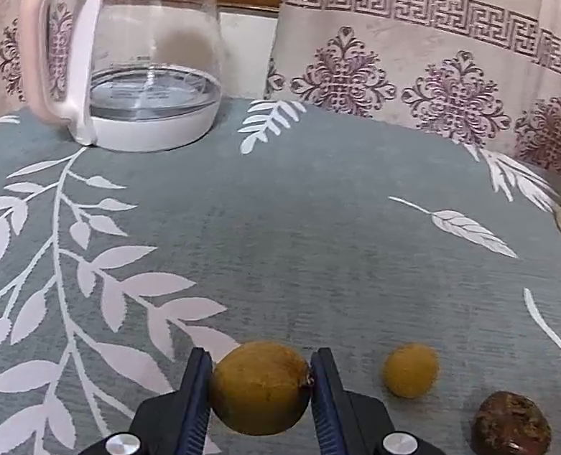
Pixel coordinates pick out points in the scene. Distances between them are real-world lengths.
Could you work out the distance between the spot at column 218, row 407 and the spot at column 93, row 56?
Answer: 30.9 centimeters
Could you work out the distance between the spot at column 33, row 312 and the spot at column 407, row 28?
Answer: 50.7 centimeters
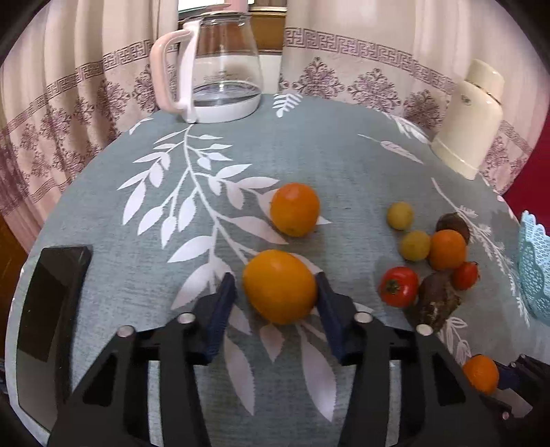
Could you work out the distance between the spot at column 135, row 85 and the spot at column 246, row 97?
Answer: 34.2 centimeters
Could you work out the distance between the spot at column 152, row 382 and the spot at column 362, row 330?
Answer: 11.3 centimeters
